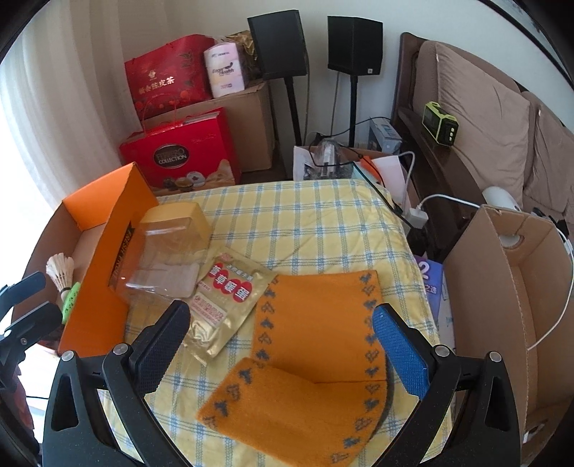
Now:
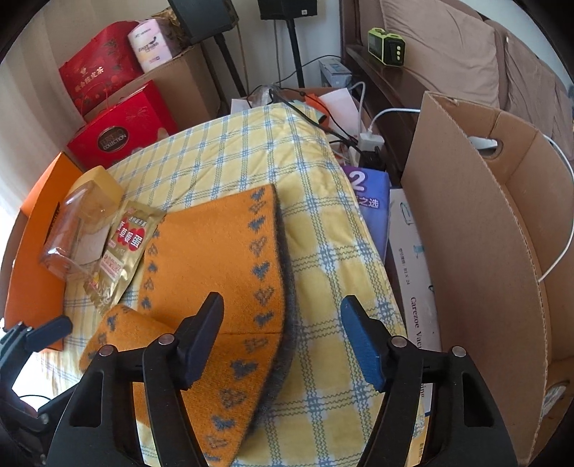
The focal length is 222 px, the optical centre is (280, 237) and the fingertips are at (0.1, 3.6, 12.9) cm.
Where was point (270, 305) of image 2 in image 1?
[376, 362]
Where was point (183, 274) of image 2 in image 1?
[302, 334]
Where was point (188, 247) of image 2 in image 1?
[309, 312]
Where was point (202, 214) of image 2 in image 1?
[319, 286]
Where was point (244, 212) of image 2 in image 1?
[357, 291]
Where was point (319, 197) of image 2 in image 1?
[403, 285]
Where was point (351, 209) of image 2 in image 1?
[422, 295]
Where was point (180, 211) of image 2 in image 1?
[294, 277]
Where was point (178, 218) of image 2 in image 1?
[294, 283]
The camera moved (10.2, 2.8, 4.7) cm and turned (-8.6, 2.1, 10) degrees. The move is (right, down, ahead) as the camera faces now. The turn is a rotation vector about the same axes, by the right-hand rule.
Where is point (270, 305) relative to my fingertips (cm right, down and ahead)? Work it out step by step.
Match in image 1: (376, 362)
Lens distortion: too large to triangulate
Depth ≈ 13.1 cm
Right of the camera = (x - centre x) · depth / focal length = (270 - 280) · 13.1 / 222 = -0.6 cm
Down from the camera = (y - centre y) · depth / focal length = (305 - 237) · 13.1 / 222 = 4.0 cm
Offset = (right, down, depth) - fingertips = (-0.6, 4.0, 13.1) - (0.1, 3.6, 12.9) = (-0.7, 0.4, 0.2) cm
Between the fingers? yes
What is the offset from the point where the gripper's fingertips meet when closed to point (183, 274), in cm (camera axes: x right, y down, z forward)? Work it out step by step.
Match in image 1: (302, 334)
Lens distortion: too large to triangulate
Depth ≈ 15.5 cm
Right of the camera ≈ -7.4 cm
Down from the camera ≈ 2.8 cm
Offset = (right, down, depth) - fingertips = (-7.4, 2.8, 15.5) - (0.1, 3.6, 12.9) = (-7.5, -0.8, 2.6) cm
Between the fingers? no
